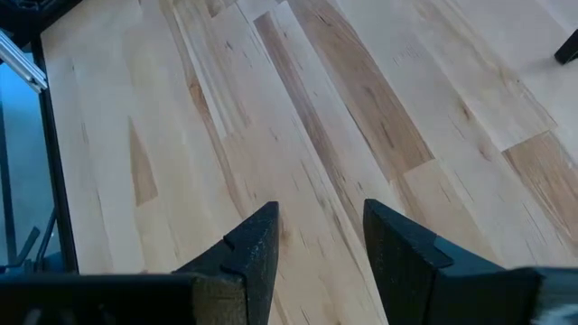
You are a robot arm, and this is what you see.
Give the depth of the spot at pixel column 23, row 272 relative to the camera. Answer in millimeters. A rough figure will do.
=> Around 314 millimeters
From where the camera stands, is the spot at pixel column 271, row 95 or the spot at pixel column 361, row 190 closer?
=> The spot at pixel column 361, row 190
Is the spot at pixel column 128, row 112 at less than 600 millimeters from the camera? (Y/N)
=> Y
